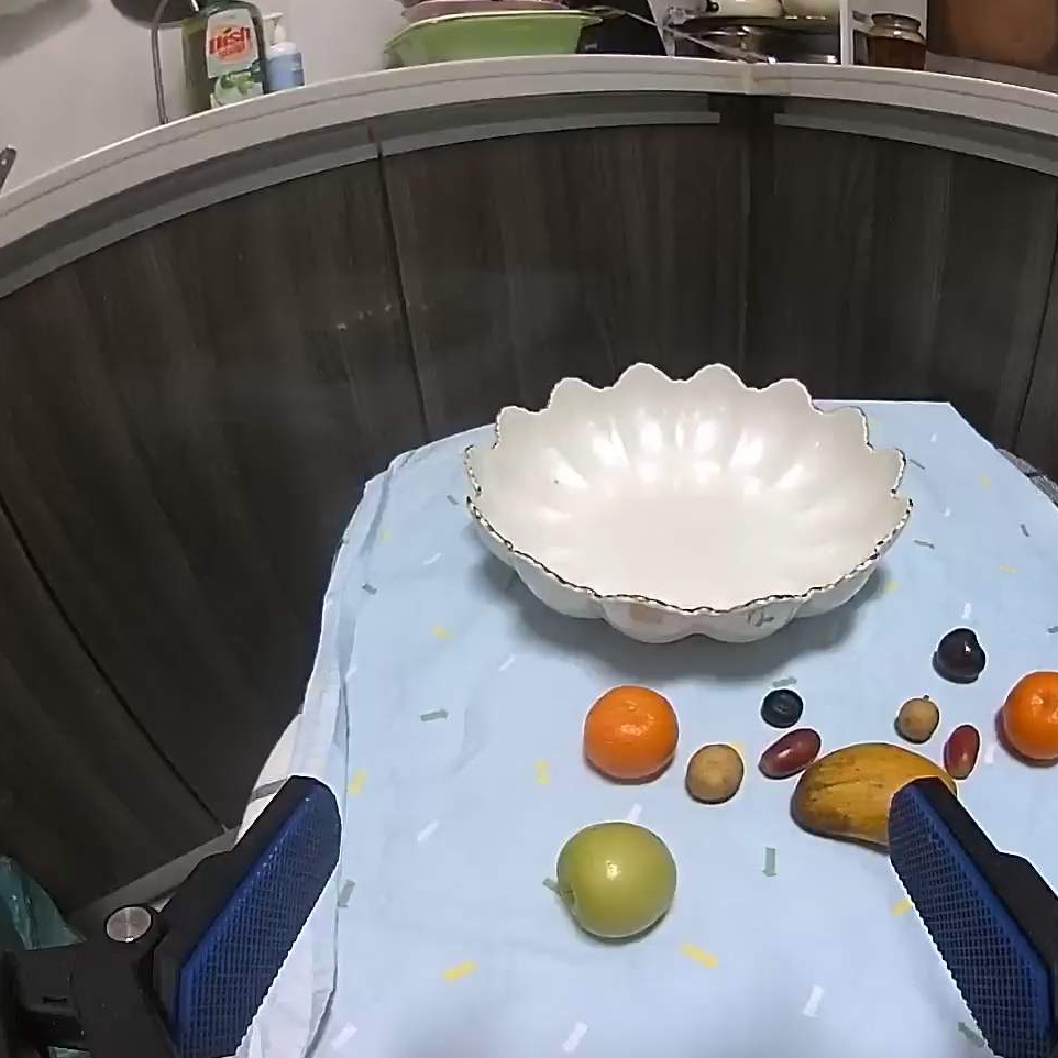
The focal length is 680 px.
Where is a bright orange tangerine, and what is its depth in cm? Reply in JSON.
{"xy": [629, 731], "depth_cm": 30.6}
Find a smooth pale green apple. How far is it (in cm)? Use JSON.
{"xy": [616, 881], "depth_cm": 23.8}
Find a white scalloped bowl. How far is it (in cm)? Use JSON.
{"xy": [686, 503], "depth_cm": 48.8}
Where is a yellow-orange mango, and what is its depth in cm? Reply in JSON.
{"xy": [852, 785], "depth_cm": 27.7}
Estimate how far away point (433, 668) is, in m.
0.376
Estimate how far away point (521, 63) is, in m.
0.450
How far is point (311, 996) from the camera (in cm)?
22.7
